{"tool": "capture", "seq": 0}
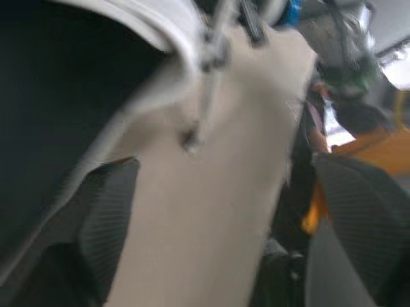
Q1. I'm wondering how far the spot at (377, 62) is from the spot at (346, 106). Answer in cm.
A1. around 6.4 cm

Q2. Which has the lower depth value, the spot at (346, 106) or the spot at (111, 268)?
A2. the spot at (111, 268)

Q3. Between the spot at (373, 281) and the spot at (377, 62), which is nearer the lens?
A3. the spot at (373, 281)

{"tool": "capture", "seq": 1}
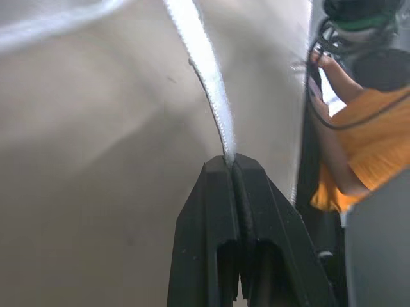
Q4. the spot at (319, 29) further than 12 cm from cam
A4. yes

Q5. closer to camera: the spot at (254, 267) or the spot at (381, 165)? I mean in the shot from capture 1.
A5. the spot at (254, 267)

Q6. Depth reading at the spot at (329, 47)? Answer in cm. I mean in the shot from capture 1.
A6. around 28.1 cm

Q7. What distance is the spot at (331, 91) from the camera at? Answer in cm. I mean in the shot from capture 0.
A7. around 33.5 cm

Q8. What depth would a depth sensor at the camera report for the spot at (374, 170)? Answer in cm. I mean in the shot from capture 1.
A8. around 74.9 cm

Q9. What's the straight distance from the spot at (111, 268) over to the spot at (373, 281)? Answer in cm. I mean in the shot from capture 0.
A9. around 7.1 cm

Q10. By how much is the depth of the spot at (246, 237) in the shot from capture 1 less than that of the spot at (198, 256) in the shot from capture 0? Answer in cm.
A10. 12.1 cm

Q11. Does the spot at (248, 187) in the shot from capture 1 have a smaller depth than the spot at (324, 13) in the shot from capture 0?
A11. yes

